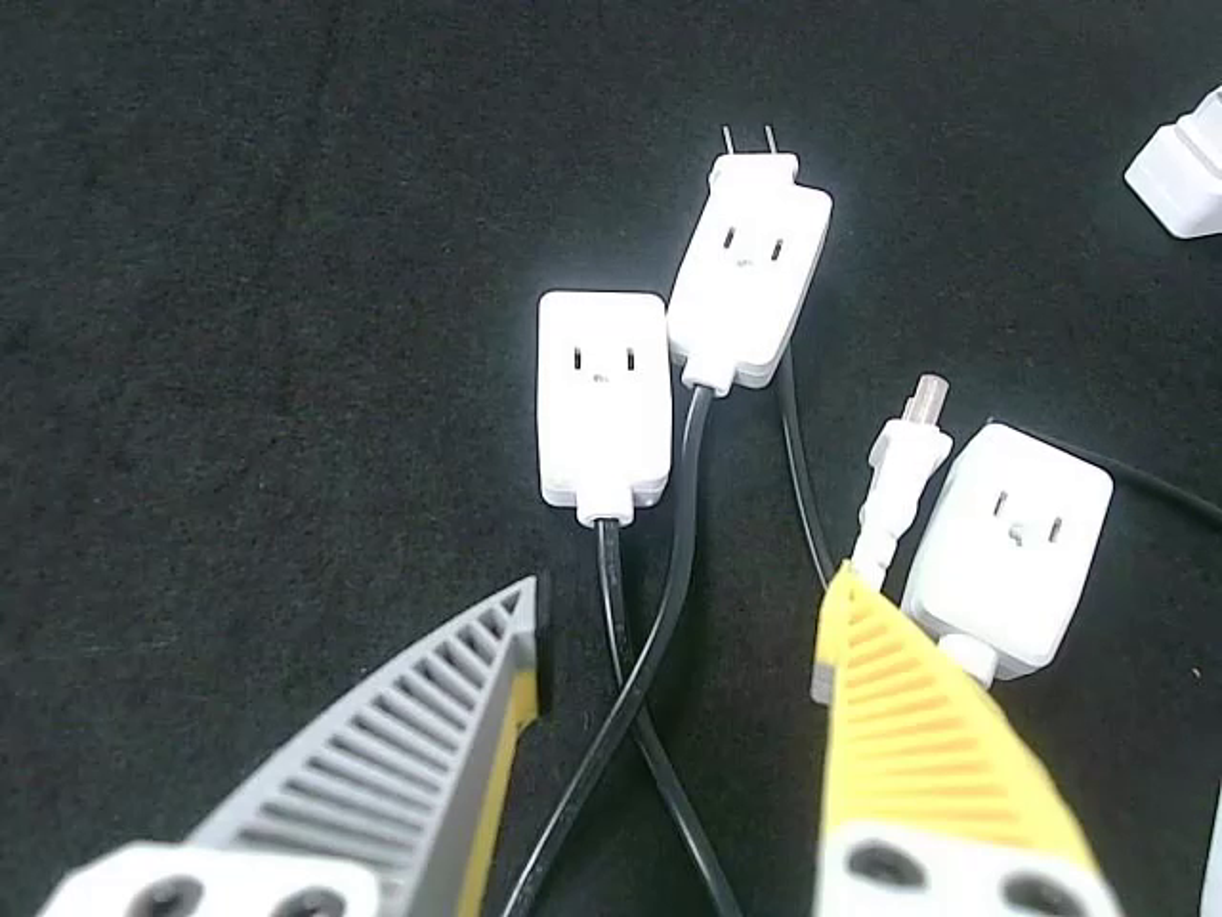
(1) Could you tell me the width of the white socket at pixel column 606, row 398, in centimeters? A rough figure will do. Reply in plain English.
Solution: A grasp on the white socket at pixel column 606, row 398 requires a jaw opening of about 3 centimeters.
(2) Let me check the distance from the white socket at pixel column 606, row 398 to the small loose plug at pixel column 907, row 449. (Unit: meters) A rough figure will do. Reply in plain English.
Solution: From the white socket at pixel column 606, row 398 to the small loose plug at pixel column 907, row 449 it is 0.07 meters.
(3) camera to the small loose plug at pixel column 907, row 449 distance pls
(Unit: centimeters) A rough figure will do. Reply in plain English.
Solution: In this image, the depth of the small loose plug at pixel column 907, row 449 is roughly 19 centimeters.
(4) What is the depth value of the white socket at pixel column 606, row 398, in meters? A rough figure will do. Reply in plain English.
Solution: Along the camera's viewing axis, the white socket at pixel column 606, row 398 is 0.19 meters out.
